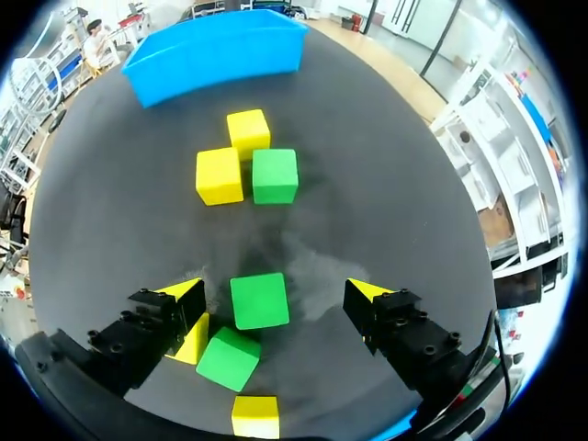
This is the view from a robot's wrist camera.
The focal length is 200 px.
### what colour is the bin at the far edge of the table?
the bin is blue.

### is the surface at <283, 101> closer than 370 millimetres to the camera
yes

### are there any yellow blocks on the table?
yes, there are yellow blocks on the table.

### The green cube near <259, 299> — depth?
95 millimetres

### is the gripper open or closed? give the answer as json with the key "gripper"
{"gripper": "open"}

